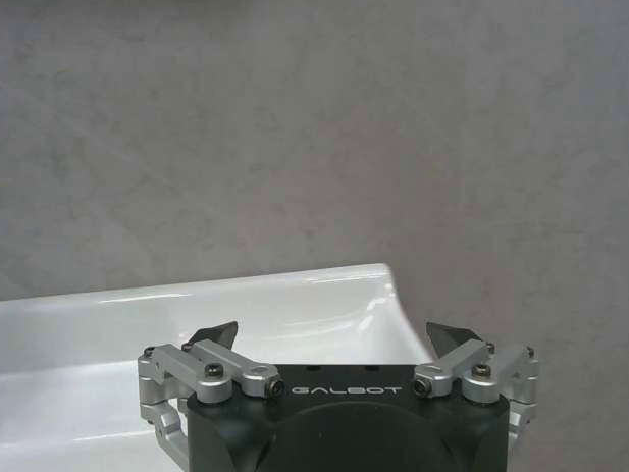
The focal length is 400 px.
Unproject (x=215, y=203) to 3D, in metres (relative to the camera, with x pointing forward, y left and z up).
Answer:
(0.375, 0.093, 0.031)

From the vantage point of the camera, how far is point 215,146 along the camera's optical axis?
35.9cm

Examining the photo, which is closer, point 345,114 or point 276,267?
point 345,114

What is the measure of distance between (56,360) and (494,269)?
457 mm

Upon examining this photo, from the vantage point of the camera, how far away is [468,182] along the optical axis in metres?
0.402

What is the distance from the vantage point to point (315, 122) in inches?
14.32

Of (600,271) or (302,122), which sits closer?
(302,122)

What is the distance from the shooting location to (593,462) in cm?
55.7

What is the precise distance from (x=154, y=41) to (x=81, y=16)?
5.7cm

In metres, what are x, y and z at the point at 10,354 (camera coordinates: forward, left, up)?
(0.369, 0.286, -0.111)

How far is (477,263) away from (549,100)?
6.94 inches

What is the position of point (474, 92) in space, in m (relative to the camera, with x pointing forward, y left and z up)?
(0.374, -0.150, 0.135)

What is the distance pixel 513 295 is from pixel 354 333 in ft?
0.678

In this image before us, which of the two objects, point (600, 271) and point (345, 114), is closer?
point (345, 114)

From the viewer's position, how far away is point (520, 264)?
44.0 centimetres

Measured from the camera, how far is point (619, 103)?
15.55 inches

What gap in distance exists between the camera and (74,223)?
0.364 metres

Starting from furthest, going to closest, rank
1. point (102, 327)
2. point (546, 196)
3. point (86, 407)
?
point (546, 196), point (102, 327), point (86, 407)

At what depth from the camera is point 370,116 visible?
36.8cm

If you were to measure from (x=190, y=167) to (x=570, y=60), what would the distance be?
371 mm

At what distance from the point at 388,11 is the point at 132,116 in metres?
0.240

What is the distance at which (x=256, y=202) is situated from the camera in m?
0.380

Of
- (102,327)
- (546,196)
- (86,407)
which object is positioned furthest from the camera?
(546,196)
